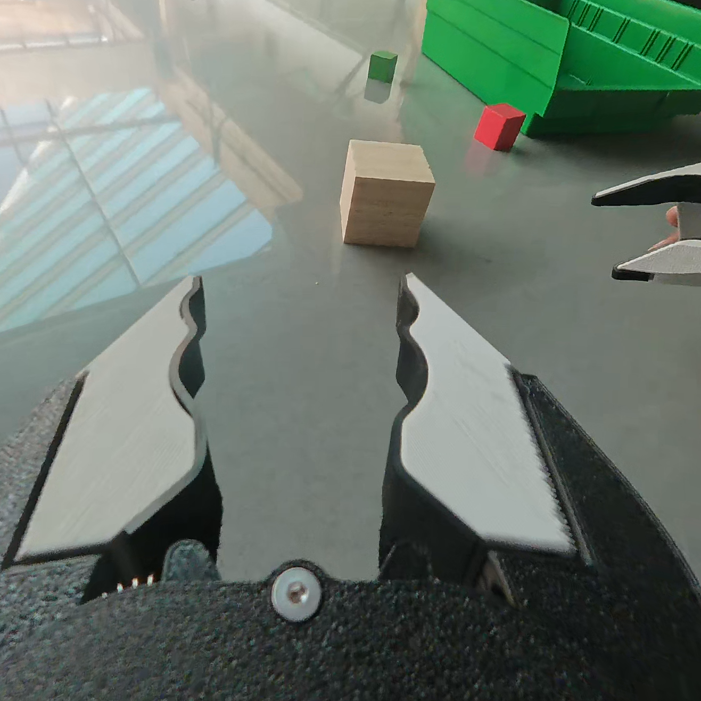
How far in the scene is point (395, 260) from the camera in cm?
29.3

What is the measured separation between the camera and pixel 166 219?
284mm

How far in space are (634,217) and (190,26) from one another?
23.46 inches

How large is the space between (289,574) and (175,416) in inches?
1.46

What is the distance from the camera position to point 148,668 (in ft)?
0.15

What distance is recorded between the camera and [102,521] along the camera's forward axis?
0.205 feet

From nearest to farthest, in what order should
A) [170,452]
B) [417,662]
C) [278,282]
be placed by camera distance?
1. [417,662]
2. [170,452]
3. [278,282]

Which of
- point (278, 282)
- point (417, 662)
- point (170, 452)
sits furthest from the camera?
point (278, 282)

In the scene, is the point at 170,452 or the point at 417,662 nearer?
the point at 417,662

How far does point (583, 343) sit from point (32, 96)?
0.51 meters

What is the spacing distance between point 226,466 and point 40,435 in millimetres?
118

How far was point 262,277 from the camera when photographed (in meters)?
0.26

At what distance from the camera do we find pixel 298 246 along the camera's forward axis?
0.942 ft

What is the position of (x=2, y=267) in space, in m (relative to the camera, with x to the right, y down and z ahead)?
(-0.208, -0.050, 0.232)

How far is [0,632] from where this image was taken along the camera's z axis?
0.165 ft

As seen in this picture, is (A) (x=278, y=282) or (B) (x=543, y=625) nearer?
(B) (x=543, y=625)

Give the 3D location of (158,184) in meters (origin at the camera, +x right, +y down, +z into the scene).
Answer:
(-0.148, -0.128, 0.306)

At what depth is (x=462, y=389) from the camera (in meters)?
0.09

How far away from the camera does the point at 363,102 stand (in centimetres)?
45.6

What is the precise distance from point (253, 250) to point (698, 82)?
1.706 feet

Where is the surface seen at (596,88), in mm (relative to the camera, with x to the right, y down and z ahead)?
(231, -253, 419)

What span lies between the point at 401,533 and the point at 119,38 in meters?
0.66
